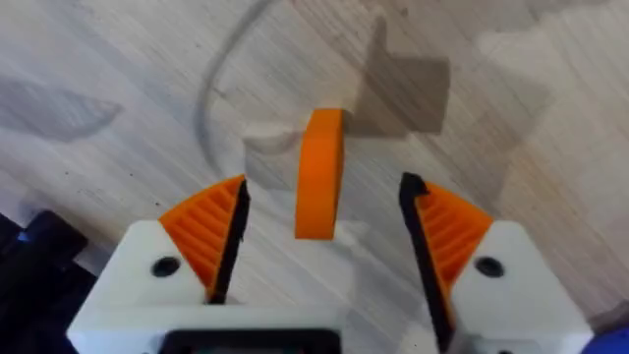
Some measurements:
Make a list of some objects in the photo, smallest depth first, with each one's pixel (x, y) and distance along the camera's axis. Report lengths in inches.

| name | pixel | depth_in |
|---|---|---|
| black plastic part | [487, 266] | 4.7 |
| black plastic part | [166, 265] | 4.7 |
| orange block | [207, 227] | 5.7 |
| orange block | [321, 156] | 7.2 |
| black plastic part | [42, 288] | 11.4 |

